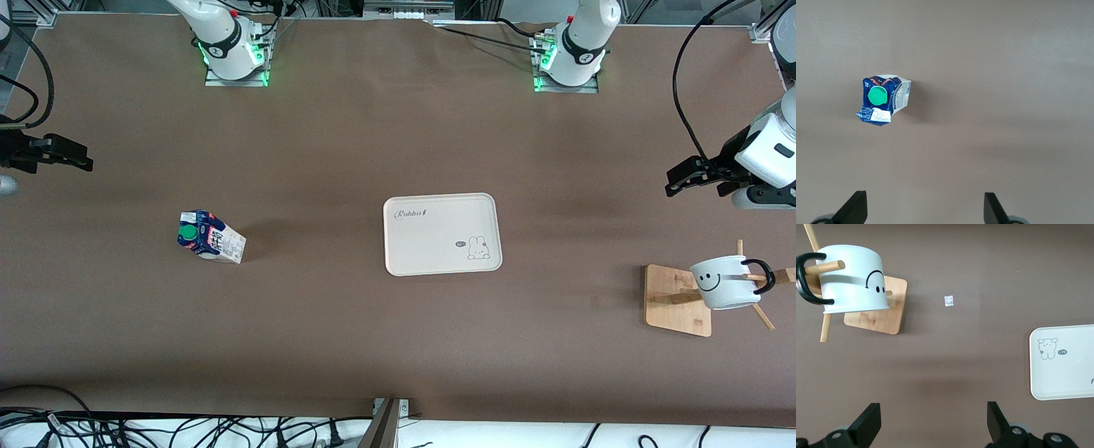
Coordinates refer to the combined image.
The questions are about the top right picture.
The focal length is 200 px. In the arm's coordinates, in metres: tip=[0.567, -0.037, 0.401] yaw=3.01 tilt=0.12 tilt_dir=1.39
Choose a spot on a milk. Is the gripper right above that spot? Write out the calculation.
Milk: pixel (883, 101)
Spot straight below the gripper: (936, 112)
Gap right in the image ≈ -0.086 m
Gap up in the image ≈ 0.056 m
Image right, in the arm's axes = (cos(yaw), sin(yaw)) = (cos(3.01), sin(3.01)) = (-0.991, 0.131)
Image up, in the arm's axes = (-sin(yaw), cos(yaw)) = (-0.131, -0.991)
Move = gap right × image right + gap up × image up = -0.086 × (-0.991, 0.131) + 0.056 × (-0.131, -0.991) = (0.078, -0.067) m
New position = tip + move = (0.567, -0.037) + (0.078, -0.067) = (0.645, -0.104) m
Length of the move = √(0.078² + (-0.067)²) = 0.103 m
Lined up (within 0.02 m)? 0.103 ≥ 0.02, so no
